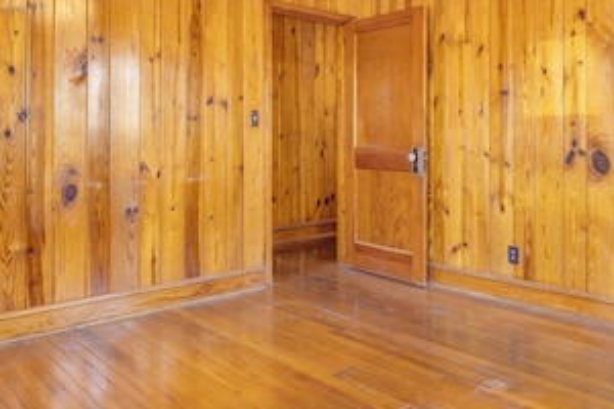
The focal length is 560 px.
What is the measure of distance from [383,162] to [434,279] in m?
0.99

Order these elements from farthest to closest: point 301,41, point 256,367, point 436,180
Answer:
point 301,41 > point 436,180 > point 256,367

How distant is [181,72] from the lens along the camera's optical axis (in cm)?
373

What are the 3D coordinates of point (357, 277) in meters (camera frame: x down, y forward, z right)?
(0.56, 4.59, 0.41)

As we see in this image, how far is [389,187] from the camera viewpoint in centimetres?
451

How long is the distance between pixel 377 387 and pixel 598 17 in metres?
2.50

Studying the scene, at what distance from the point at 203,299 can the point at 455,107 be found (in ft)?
7.45

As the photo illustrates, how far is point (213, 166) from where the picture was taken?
400 centimetres

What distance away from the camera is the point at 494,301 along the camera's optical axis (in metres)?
3.88

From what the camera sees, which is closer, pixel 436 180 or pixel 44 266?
pixel 44 266

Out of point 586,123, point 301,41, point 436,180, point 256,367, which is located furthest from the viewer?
point 301,41

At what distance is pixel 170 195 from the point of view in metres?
3.78

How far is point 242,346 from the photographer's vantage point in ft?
10.2

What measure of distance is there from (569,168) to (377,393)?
1.95 metres

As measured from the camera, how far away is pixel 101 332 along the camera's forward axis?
131 inches

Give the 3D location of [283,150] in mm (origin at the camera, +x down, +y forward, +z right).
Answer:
(-618, 6109, -256)

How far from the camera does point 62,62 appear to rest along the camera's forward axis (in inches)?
127

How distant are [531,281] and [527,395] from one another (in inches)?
54.4

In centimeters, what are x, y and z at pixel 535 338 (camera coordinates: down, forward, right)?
(72, 318, 126)

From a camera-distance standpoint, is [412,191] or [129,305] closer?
[129,305]

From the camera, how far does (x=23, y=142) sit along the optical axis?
3.14 metres

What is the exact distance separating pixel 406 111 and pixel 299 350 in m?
2.13

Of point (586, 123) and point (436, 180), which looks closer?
point (586, 123)
